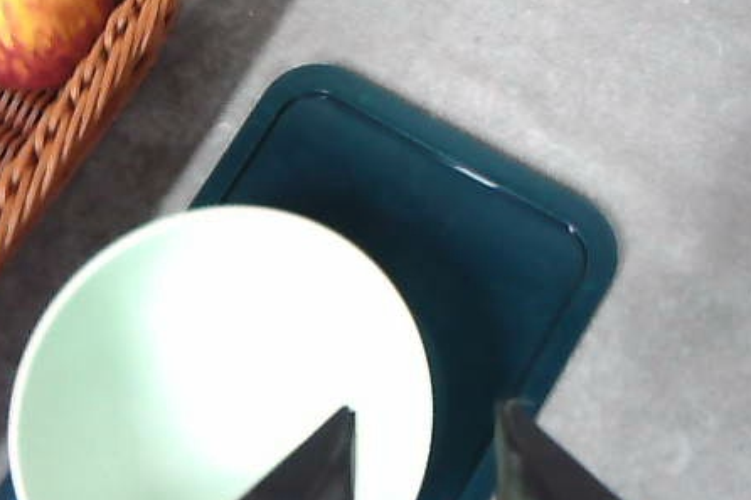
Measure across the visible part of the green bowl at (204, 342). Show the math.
Physical span ≈ 13.4 cm
Edge pixels: (10, 411), (429, 394)
Span in the image = sqrt((429 - 10)^2 + (411 - 394)^2) = 419 px
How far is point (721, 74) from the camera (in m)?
0.315
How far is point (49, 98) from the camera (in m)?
0.318
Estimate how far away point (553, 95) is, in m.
0.317
